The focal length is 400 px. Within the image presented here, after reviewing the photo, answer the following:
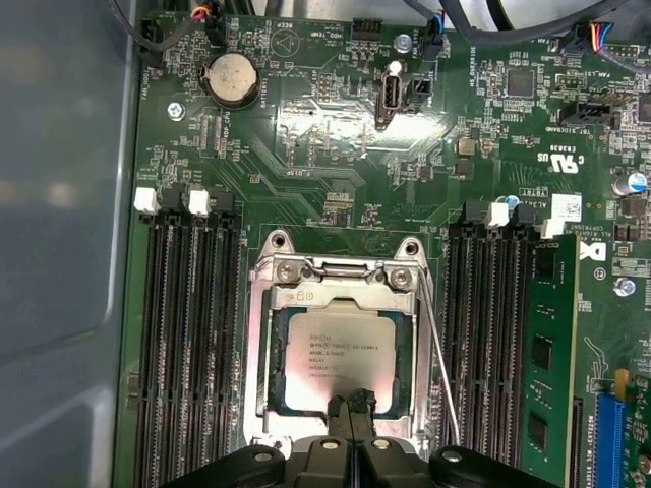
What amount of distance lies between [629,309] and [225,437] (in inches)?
7.14

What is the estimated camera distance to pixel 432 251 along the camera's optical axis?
0.563 feet

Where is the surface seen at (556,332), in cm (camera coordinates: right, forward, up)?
(8.5, 14.7, -3.1)

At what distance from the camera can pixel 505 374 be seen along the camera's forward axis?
0.167m

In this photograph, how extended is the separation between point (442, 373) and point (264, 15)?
0.179 m

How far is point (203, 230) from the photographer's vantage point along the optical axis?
164 mm

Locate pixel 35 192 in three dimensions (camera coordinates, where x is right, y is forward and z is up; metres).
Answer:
(-0.084, 0.116, 0.017)

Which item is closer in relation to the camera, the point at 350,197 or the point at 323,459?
the point at 323,459

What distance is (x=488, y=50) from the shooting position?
0.572ft

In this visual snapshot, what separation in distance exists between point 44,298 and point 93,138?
0.059m

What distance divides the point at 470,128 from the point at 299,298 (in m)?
0.103

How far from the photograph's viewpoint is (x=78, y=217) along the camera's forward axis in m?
0.138

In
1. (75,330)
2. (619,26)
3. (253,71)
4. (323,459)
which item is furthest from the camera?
(619,26)

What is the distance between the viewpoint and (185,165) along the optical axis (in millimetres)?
171

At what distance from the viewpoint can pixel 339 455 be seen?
9.4 centimetres

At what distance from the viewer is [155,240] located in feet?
0.543

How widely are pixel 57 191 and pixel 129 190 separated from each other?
0.142 ft

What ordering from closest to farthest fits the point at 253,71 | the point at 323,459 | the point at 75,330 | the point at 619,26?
the point at 323,459 < the point at 75,330 < the point at 253,71 < the point at 619,26

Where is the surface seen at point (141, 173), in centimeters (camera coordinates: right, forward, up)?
(-7.7, 17.0, 3.2)

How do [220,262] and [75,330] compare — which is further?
[220,262]

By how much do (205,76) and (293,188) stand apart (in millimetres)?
58

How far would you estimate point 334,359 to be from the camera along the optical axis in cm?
16.2

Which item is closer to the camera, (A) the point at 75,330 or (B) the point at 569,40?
(A) the point at 75,330
